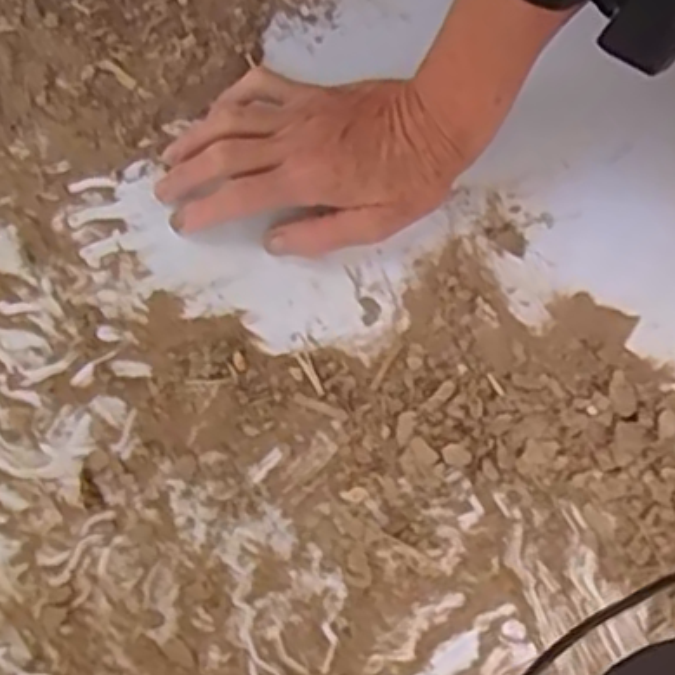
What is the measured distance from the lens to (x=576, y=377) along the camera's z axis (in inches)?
19.78

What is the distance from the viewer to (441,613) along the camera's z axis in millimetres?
471

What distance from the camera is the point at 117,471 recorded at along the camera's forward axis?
46.8 cm

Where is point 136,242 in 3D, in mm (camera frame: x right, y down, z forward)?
(-106, -50, 499)

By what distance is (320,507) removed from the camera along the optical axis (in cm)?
47.6

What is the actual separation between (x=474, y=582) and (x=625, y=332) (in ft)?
0.491

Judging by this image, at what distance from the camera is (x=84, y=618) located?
0.450m

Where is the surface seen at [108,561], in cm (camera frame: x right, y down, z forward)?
(-10.9, 10.5, 45.8)

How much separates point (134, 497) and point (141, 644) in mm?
66

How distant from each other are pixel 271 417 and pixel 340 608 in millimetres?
94

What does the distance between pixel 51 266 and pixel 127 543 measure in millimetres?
145

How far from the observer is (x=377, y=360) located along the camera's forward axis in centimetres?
49.7

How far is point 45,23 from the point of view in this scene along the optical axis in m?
0.516

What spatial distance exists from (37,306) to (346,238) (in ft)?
0.529

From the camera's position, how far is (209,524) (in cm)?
46.8

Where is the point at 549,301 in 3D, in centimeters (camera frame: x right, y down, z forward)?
(10.9, -2.0, 51.7)

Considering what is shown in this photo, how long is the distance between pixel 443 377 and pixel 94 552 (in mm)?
190

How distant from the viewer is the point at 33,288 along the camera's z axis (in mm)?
485
